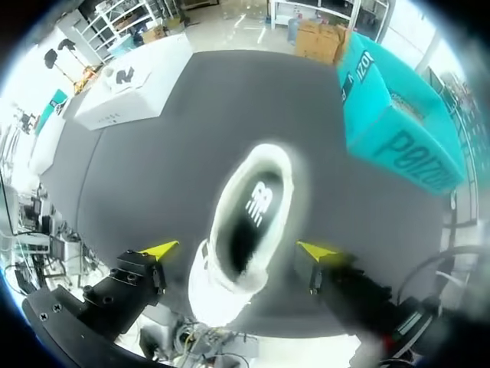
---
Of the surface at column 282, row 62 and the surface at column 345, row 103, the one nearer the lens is the surface at column 345, row 103.
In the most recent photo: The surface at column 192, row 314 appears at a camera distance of 23.1 cm.
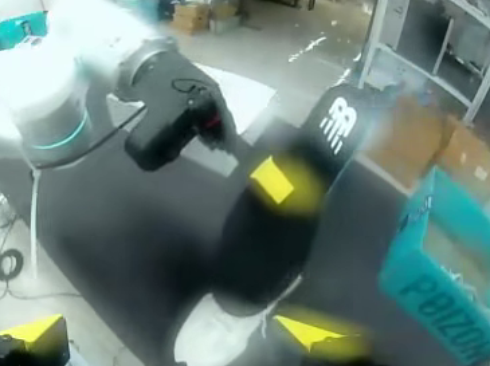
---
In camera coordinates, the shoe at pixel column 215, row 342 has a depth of 37.0 cm.
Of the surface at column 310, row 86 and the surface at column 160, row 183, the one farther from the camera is the surface at column 310, row 86.
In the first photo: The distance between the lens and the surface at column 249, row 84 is 32.7 cm.
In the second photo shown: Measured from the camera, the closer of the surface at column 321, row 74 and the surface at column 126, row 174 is the surface at column 126, row 174.
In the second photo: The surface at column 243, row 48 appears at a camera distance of 294.0 cm.
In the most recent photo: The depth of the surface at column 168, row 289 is 47.1 cm.
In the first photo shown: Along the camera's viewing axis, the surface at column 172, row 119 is 32.8 cm out.
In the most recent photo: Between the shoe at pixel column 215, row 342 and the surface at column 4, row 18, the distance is 469.7 cm.
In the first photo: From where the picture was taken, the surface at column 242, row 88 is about 32.6 cm away.
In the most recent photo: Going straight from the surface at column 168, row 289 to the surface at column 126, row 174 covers 30.3 cm.
